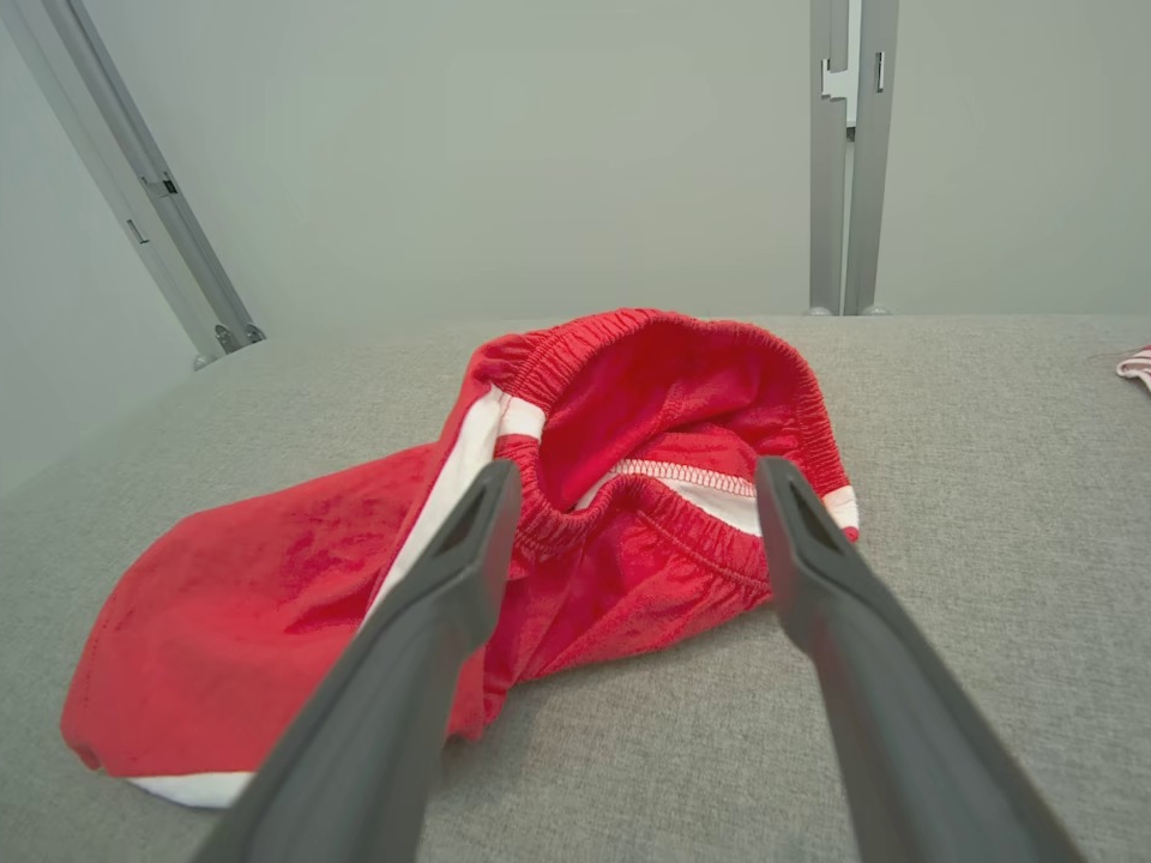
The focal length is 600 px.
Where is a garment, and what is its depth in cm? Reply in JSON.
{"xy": [634, 403], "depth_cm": 23.9}
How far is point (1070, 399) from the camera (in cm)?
29.5
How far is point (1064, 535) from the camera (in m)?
0.23
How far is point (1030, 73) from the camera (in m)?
0.52
